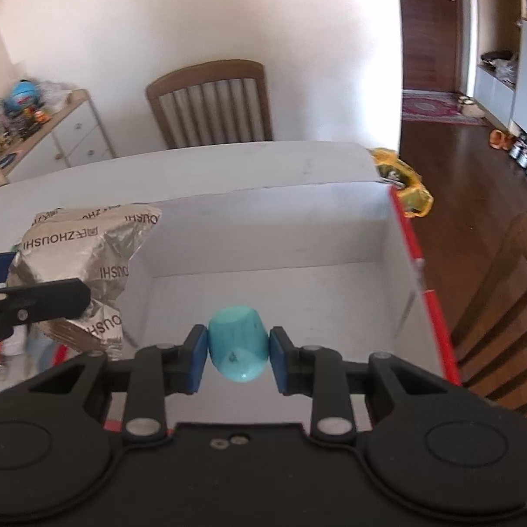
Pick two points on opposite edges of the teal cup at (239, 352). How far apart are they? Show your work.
True size ≈ 3.5 cm
Edges: (235, 306), (242, 382)
Size in pixels = √((242 − 235)² + (382 − 306)²) = 76 px
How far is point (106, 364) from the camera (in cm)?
8.7
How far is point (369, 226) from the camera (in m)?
0.309
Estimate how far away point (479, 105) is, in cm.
195.5
